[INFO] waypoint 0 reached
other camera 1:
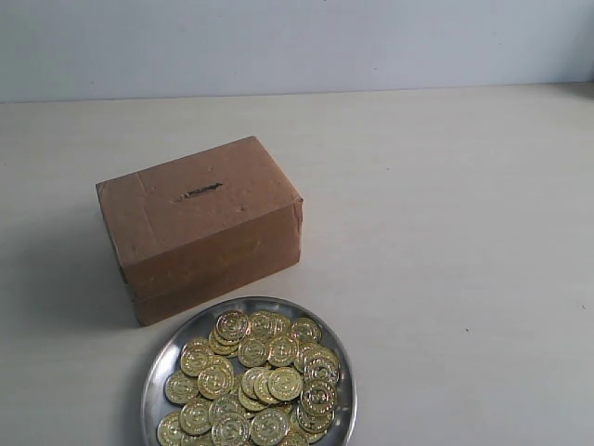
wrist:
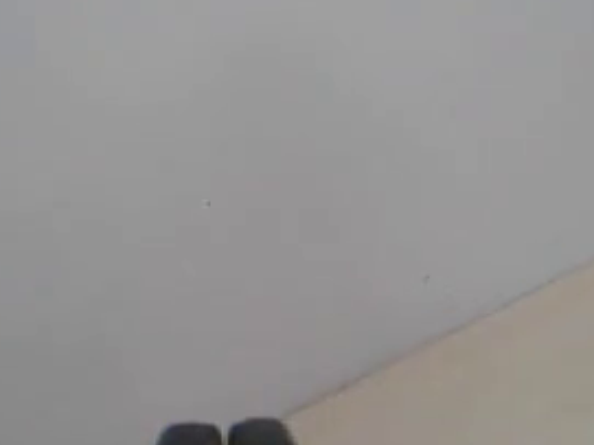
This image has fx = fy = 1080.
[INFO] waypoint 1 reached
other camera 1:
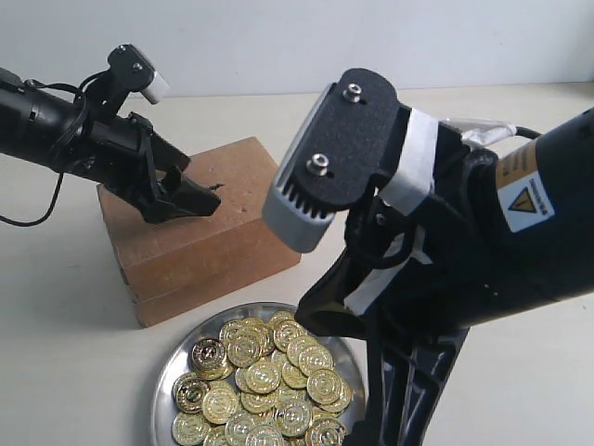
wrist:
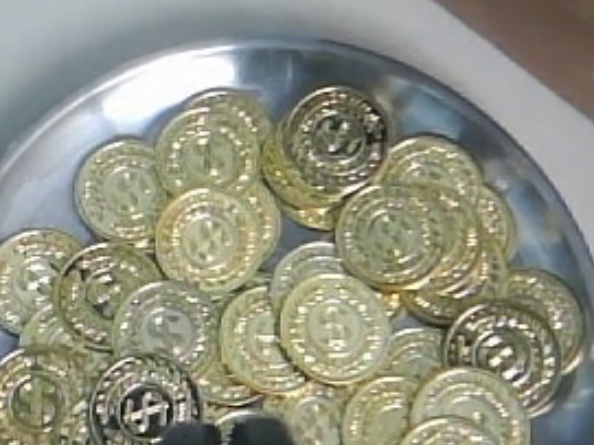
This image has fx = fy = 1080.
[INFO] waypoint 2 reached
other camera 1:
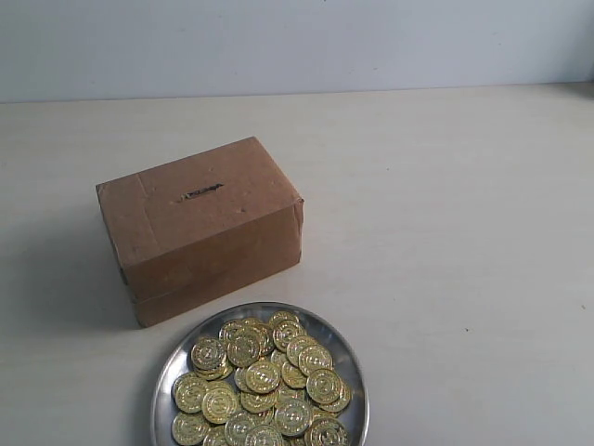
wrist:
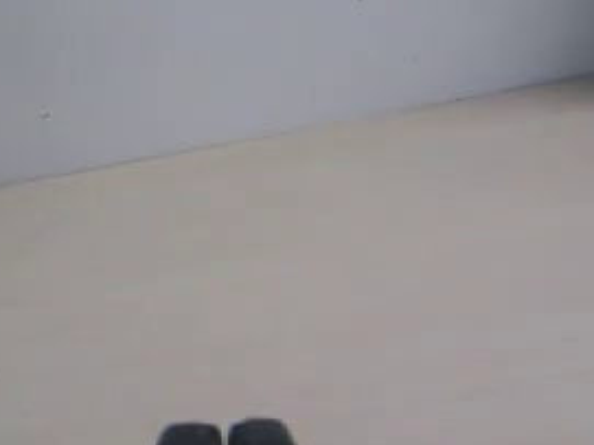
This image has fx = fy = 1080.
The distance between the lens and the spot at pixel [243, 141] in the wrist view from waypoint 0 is 66.3 centimeters.
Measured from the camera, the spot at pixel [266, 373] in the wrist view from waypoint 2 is 46.2 centimeters away.
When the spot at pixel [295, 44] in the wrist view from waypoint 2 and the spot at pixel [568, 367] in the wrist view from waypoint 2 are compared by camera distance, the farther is the spot at pixel [295, 44] in the wrist view from waypoint 2.
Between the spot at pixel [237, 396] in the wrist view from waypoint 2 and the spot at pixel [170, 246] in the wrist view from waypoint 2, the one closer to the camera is the spot at pixel [237, 396] in the wrist view from waypoint 2.
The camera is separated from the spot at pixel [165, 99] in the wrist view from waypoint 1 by 34.6 centimeters.
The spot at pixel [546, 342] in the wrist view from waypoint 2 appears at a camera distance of 45.4 centimeters.
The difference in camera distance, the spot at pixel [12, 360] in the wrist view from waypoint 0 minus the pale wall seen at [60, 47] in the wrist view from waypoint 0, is 9.8 centimeters.
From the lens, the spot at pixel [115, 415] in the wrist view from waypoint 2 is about 45.4 centimeters away.
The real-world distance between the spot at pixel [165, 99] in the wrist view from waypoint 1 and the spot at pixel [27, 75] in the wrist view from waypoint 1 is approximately 4.8 centimeters.
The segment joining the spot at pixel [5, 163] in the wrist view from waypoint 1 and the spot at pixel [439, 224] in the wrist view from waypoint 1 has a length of 13.6 centimeters.
